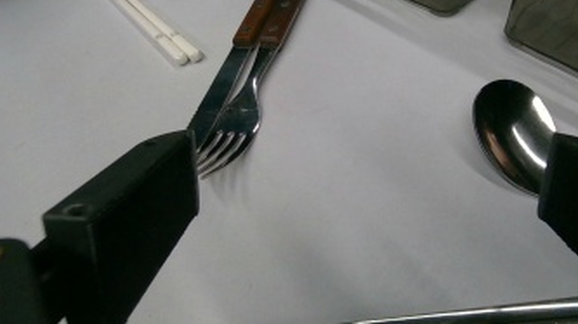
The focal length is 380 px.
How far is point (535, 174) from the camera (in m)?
0.15
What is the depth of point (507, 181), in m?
0.15
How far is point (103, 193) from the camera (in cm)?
6.2
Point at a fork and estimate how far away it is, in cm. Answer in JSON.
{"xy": [238, 116], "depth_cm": 19.5}
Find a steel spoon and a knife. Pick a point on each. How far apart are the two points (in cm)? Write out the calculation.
Steel spoon: at (511, 130), depth ≈ 15.3 cm
Knife: at (245, 38), depth ≈ 22.9 cm
Gap in the image plane ≈ 13.6 cm
Depth gap = 22.9 - 15.3 = 7.6 cm
Straight-line distance = √(gap in the image plane² + depth gap²) = √(13.6² + 7.6²) = 15.6 cm
